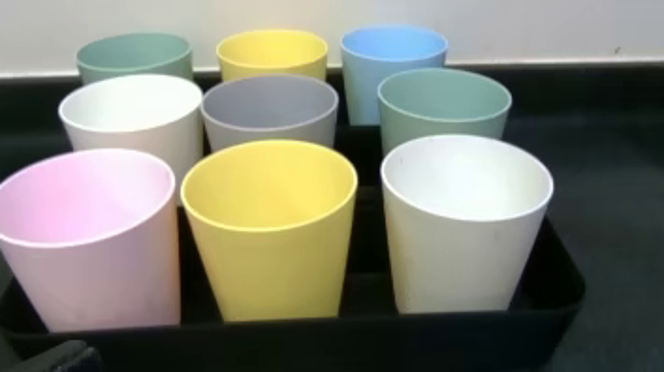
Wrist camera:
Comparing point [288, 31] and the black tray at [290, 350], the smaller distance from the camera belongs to the black tray at [290, 350].
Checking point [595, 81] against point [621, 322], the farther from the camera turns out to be point [595, 81].
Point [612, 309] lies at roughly 315 millimetres from the camera.
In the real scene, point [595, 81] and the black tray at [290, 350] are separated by 361 millimetres, point to point.
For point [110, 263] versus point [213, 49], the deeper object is point [213, 49].
